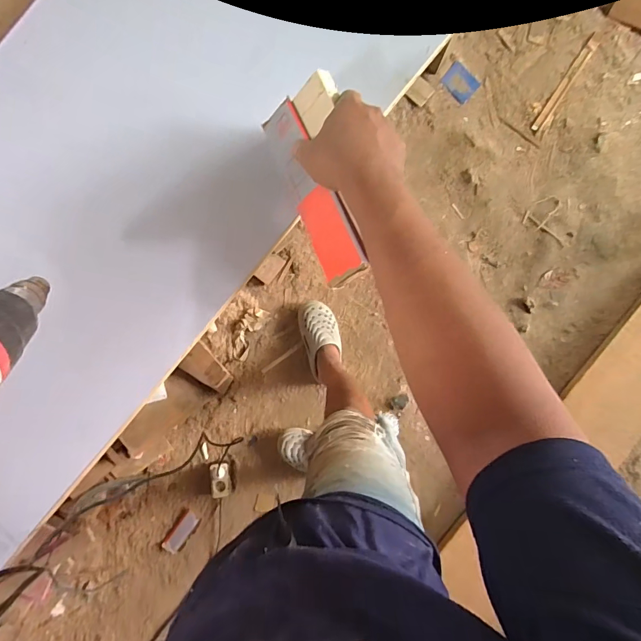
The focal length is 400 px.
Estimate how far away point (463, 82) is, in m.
1.351
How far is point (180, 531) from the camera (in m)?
1.335
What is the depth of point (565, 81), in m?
1.344
